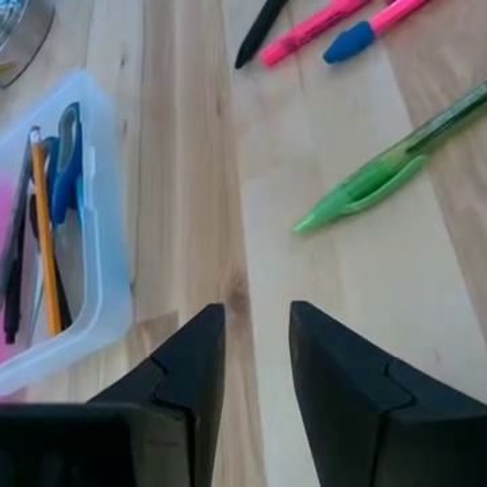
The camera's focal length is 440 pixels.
To push the pink pencil near (275, 54) away from the green pen near (383, 175), which side of the pink pencil near (275, 54) does my hand go on, right or left, from the camera's view?
Answer: right
If a card slides sideways across the lens and the green pen near (383, 175) is still visible after the orange pencil near (49, 277) is hidden, which side did the card come from, left or right?
Answer: left
Using a camera frame where z increases straight out from the lens, is the z value of the orange pencil near (49, 277) smaller than that of the green pen near (383, 175)?
Answer: no
Compared with the orange pencil near (49, 277), does the green pen near (383, 175) need the focus ring turned more toward infinity?
Answer: no
After applying np.flipud to the image, which would appear lower, the pink pencil near (275, 54) or the orange pencil near (49, 277)?
Answer: the pink pencil
Which direction word would guide someone correctly about where the orange pencil near (49, 277) is relative to the pink pencil near (275, 54), right or left?
Answer: left
